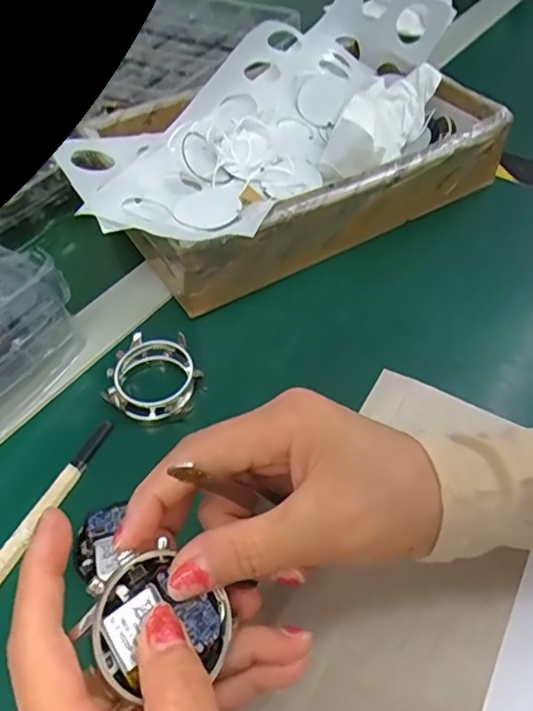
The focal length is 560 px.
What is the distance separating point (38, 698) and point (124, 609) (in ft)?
0.109

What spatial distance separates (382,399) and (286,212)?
0.125 metres

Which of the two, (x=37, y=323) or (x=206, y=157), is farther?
(x=206, y=157)

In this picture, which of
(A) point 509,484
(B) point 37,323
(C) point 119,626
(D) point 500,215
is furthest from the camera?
(D) point 500,215

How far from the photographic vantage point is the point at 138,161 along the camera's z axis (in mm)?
384

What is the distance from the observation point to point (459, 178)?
41.8 cm

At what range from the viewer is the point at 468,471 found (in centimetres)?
19.9

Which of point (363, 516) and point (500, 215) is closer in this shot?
point (363, 516)

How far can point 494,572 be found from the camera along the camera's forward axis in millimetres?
248

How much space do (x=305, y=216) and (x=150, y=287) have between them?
0.380ft

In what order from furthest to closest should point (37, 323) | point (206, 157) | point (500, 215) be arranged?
point (500, 215)
point (206, 157)
point (37, 323)

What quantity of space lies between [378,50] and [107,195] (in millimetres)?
294

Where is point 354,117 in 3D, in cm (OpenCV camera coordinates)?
(6.1, -16.7, 39.4)

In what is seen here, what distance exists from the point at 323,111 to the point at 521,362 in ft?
0.786

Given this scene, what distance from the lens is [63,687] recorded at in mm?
152

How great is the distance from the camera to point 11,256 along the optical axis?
34.4 cm

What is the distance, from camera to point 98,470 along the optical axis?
0.309 meters

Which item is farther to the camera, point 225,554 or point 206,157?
point 206,157

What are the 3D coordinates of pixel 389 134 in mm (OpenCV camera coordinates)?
(87, -156, 399)

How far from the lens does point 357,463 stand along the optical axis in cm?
18.7

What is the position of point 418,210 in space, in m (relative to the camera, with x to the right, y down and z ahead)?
(0.114, -0.108, 0.423)

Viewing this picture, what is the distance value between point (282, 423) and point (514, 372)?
0.667 ft

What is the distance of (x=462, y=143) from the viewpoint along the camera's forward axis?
38.8cm
